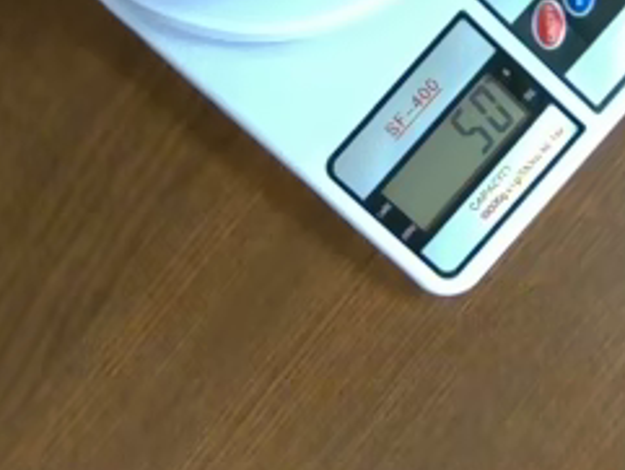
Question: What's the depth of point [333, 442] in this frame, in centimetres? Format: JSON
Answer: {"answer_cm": 28.6}

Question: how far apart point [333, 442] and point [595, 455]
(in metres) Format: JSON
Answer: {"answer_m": 0.090}

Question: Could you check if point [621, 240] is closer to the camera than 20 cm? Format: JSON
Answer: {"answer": false}

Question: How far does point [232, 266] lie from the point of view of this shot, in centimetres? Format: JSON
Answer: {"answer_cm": 29.2}

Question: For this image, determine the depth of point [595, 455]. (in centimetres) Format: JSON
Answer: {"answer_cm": 28.0}

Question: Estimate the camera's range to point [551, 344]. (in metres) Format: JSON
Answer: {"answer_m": 0.283}

